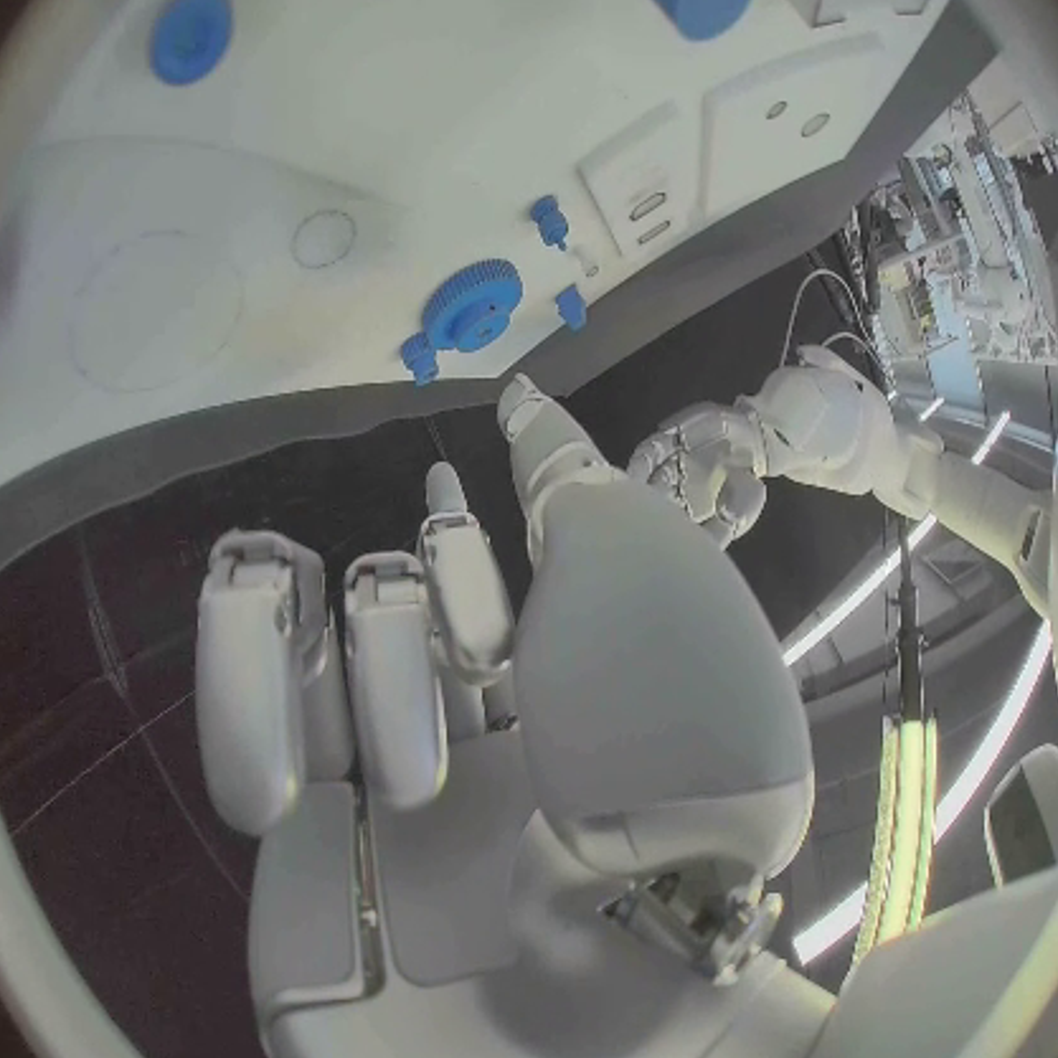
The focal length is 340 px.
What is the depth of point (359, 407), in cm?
23.6
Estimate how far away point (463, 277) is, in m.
0.157
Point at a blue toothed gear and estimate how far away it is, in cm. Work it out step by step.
Location: (473, 308)
Opposite edges: (435, 346), (514, 267)
Span in pixels = √((514 - 435)² + (346 - 267)²) = 112 px
Actual span ≈ 5.8 cm
Depth = focal length × actual span / span in pixels = 340 × 5.8 / 112 = 17.6 cm
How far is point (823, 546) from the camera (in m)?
1.026
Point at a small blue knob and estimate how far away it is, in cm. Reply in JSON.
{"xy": [554, 227], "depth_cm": 13.8}
